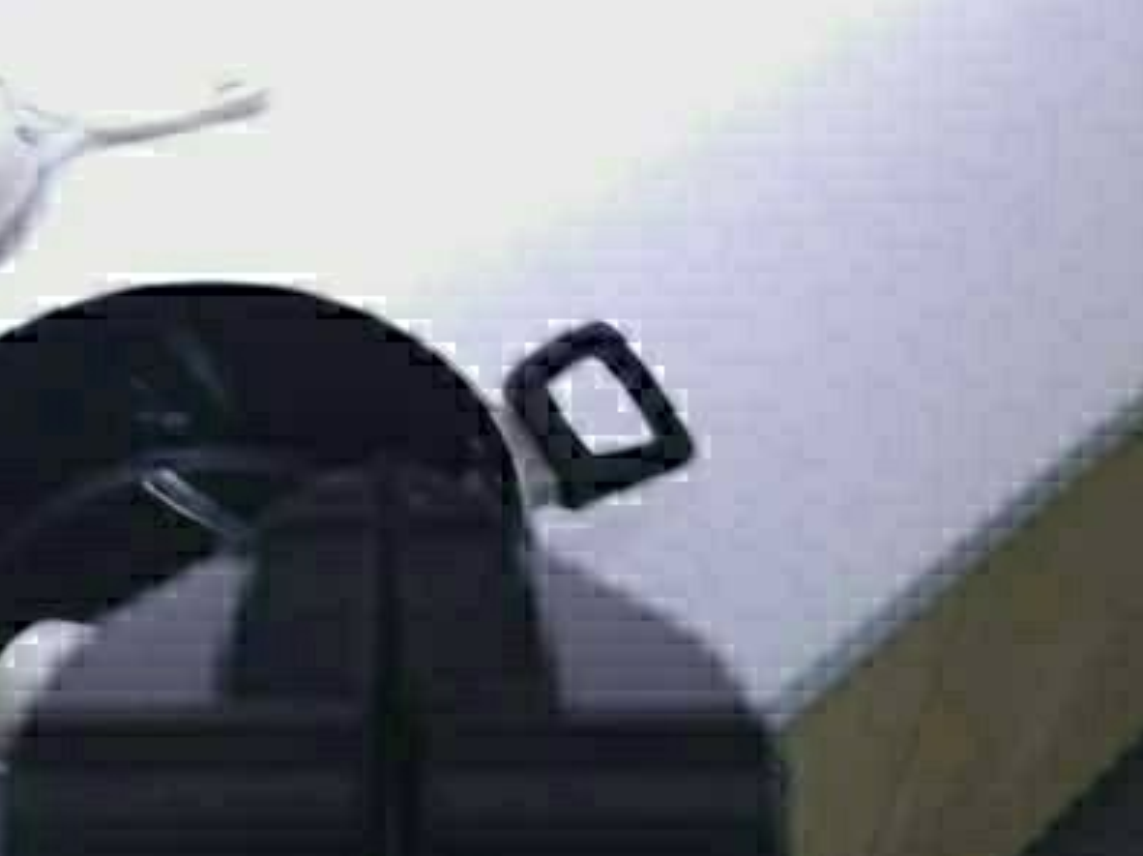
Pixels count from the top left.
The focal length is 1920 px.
### Against the handle, is the pot near (123, 433) positioned right or left in this shot?
left

### Does the handle have a width smaller than 30mm? Yes or no?
no

